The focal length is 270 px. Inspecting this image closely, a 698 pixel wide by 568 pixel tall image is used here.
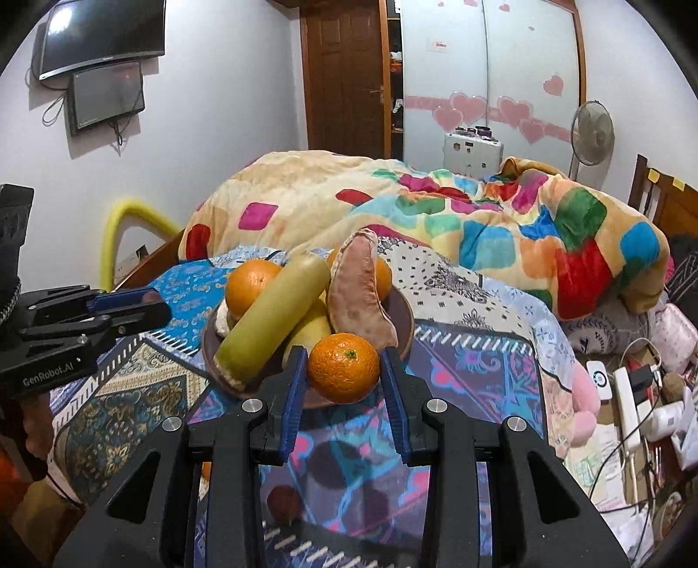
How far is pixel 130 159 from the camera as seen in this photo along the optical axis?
2.899ft

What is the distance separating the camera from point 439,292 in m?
0.283

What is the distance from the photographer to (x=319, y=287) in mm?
203

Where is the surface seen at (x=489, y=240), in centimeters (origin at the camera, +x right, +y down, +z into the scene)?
(29.0, -9.7, 46.6)

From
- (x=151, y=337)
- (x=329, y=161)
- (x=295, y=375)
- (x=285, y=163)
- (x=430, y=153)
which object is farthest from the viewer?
(x=430, y=153)

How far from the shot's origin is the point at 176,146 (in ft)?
3.738

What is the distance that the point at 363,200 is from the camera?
24.35 inches

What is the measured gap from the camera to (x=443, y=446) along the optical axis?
0.194 ft

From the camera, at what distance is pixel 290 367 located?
0.101 metres

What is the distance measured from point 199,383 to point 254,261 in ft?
0.393

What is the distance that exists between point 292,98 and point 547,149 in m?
2.291

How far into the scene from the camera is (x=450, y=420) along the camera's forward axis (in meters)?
0.068

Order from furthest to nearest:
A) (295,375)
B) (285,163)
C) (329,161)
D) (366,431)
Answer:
(329,161) > (285,163) > (366,431) > (295,375)

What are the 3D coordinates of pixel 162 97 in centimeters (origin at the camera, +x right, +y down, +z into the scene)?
(-94.3, -101.4, 91.3)

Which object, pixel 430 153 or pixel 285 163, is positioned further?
pixel 430 153

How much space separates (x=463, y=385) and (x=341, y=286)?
0.126 meters

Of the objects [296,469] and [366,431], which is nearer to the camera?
[296,469]

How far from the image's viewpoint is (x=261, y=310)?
18.1cm

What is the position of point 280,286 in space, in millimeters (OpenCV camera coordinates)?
(-43, -2, 190)

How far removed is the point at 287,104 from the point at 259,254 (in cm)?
234.6

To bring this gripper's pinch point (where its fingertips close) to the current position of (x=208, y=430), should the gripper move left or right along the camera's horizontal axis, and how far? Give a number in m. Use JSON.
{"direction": "left", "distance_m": 0.042}

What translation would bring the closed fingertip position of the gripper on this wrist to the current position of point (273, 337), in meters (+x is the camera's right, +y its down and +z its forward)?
(-0.047, -0.004, 0.051)

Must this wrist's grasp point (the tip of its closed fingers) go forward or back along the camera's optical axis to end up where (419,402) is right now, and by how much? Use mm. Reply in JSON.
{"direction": "back", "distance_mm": 48}

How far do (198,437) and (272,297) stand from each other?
0.128 meters

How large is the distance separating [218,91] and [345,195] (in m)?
1.511

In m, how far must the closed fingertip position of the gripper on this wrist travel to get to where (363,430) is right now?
0.075

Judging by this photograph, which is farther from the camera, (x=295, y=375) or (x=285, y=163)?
(x=285, y=163)
